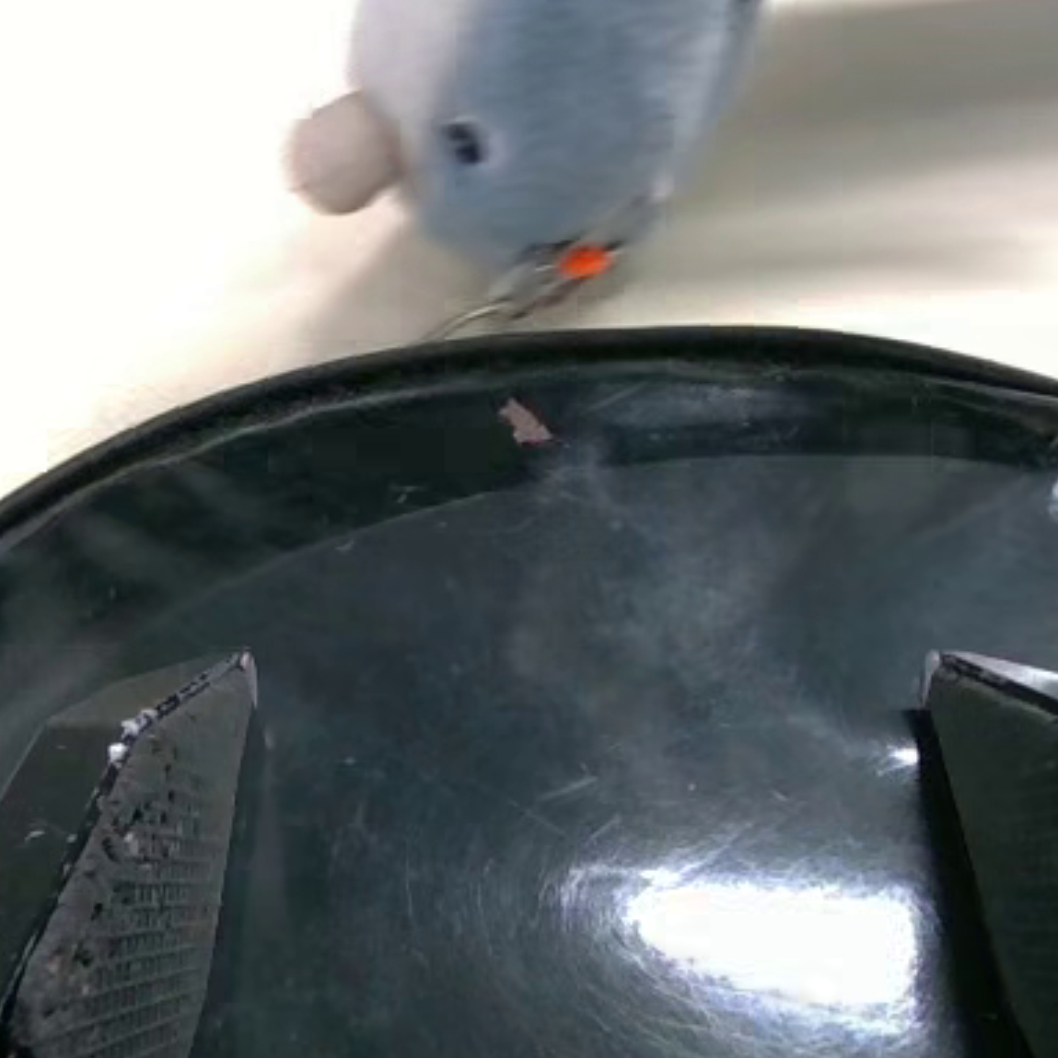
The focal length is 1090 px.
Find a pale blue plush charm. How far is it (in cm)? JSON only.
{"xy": [540, 81], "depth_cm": 13.0}
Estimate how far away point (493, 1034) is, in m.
0.091
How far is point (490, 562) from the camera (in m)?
0.122
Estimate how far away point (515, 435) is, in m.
0.128
